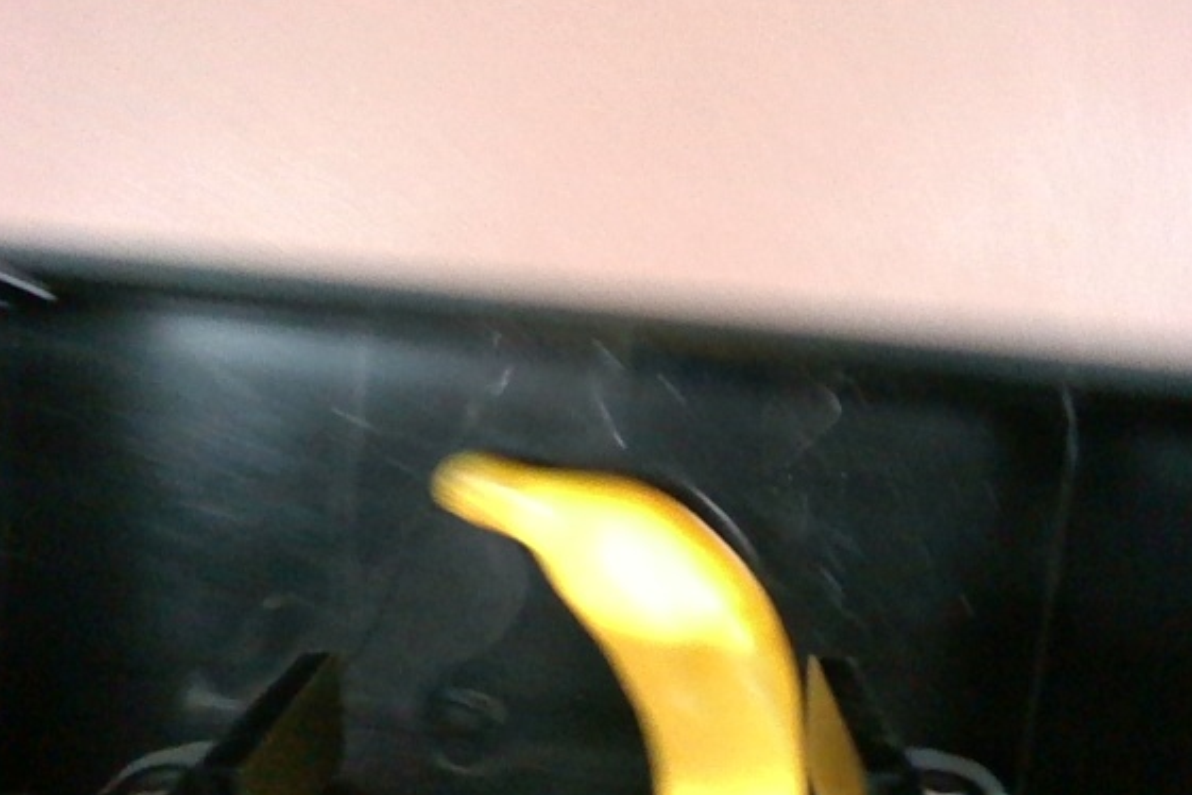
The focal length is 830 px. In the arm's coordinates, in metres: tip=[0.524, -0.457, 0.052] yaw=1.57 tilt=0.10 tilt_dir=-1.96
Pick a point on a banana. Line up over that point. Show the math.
Banana: at (678, 617)
Going straight down, the gripper lands at: (596, 648)
Error right in the picture ≈ 0.020 m
Error up in the picture ≈ 0.010 m
Picture right, in the arm's axes = (cos(yaw), sin(yaw)) = (cos(1.57), sin(1.57)) = (0.001, 1.000)
Picture up, in the arm's axes = (-sin(yaw), cos(yaw)) = (-1.000, 0.001)
Move = error right × picture right + error up × picture up = 0.020 × (0.001, 1.000) + 0.010 × (-1.000, 0.001) = (-0.010, 0.020) m
New position = tip + move = (0.524, -0.457) + (-0.010, 0.020) = (0.514, -0.437) m
Length of the move = √((-0.010)² + 0.020²) = 0.022 m
Lined up to begin with (within 0.02 m)? 0.022 ≥ 0.02, so no
